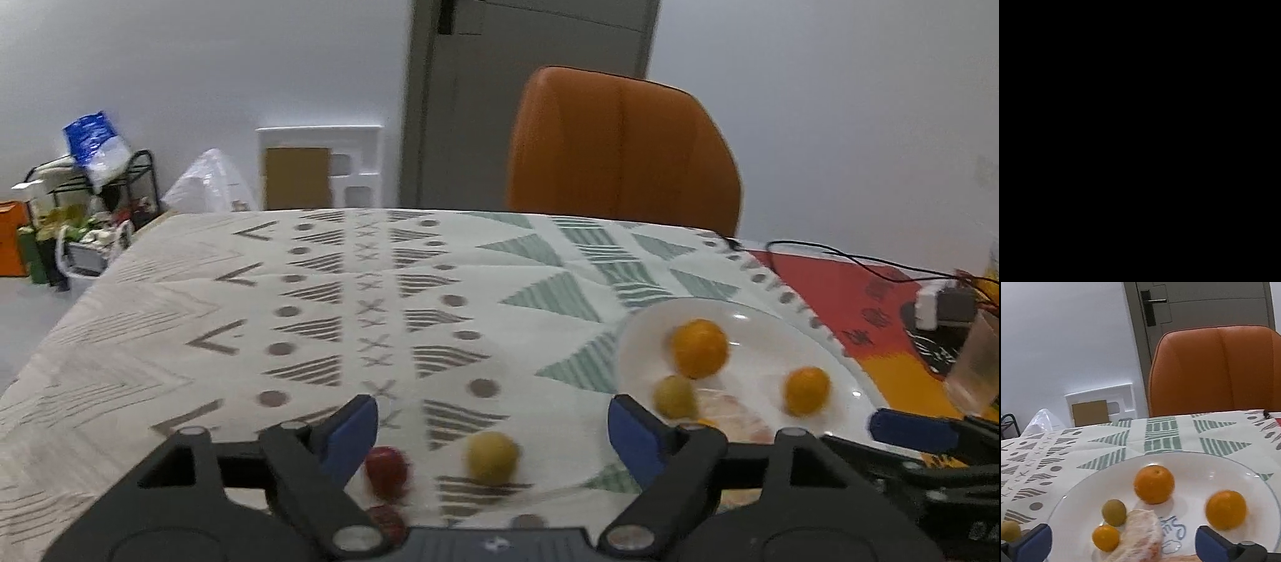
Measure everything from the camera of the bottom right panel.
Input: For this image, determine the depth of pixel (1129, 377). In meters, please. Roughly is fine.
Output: about 1.73 m
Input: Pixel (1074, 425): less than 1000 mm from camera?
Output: no
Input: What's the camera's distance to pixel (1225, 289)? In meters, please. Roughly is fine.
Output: about 1.46 m
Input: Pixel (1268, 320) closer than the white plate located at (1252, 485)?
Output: no
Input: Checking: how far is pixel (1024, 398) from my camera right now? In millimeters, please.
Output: about 1855 mm
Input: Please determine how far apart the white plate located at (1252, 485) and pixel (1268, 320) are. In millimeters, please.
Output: about 1596 mm
